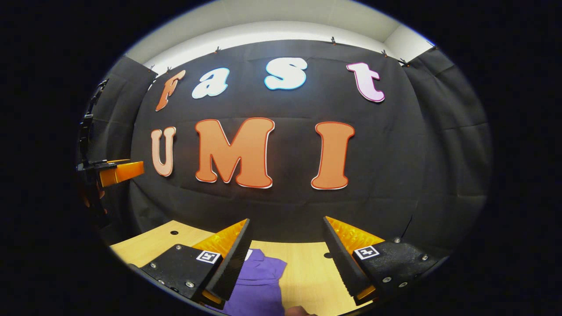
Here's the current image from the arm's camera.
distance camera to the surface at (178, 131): 21.5 in
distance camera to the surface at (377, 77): 17.8 in
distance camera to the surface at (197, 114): 21.0 in
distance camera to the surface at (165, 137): 21.7 in
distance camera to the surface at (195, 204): 23.9 in
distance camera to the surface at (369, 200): 22.0 in
